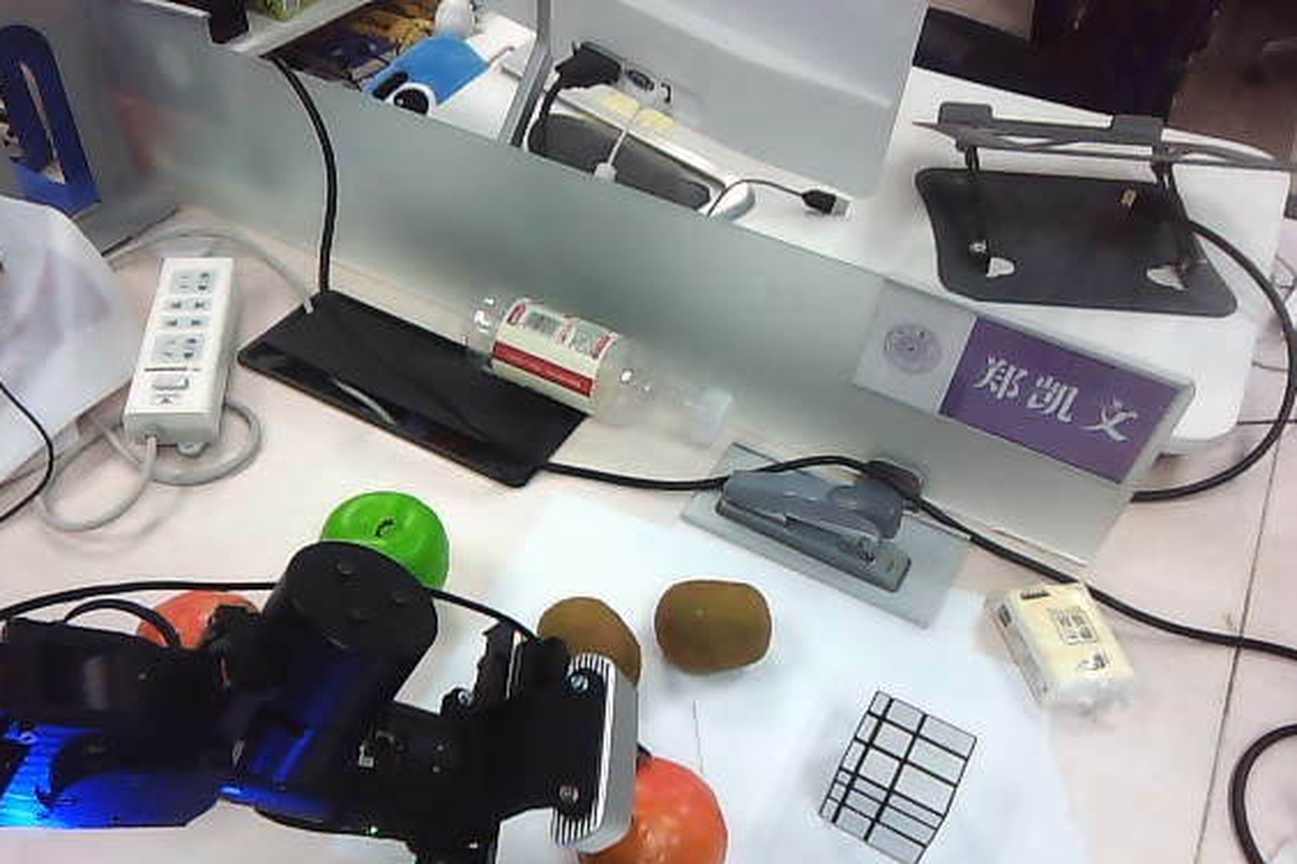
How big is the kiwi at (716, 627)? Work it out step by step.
Real size: about 6.9 cm
Opposite edges: (655, 627), (770, 627)
Size in the image = 770 - 655 = 115 px
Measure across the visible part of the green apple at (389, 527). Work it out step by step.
Real size: about 7.2 cm
Opposite edges: (340, 505), (447, 553)
Size in the image = sqrt((447 - 340)^2 + (553 - 505)^2) = 117 px
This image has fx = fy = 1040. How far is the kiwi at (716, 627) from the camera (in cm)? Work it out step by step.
Depth = focal length * real size / size in the image = 1040 * 6.9 / 115 = 62.4 cm
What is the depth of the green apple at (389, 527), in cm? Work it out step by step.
Depth = focal length * real size / size in the image = 1040 * 7.2 / 117 = 64.0 cm
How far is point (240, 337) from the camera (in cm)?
84.3
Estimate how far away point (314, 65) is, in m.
1.062
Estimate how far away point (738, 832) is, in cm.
58.6
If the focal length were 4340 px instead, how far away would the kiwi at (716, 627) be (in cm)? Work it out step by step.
Depth = focal length * real size / size in the image = 4340 * 6.9 / 115 = 260.4 cm
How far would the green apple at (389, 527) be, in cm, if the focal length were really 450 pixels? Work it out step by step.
Depth = focal length * real size / size in the image = 450 * 7.2 / 117 = 27.7 cm
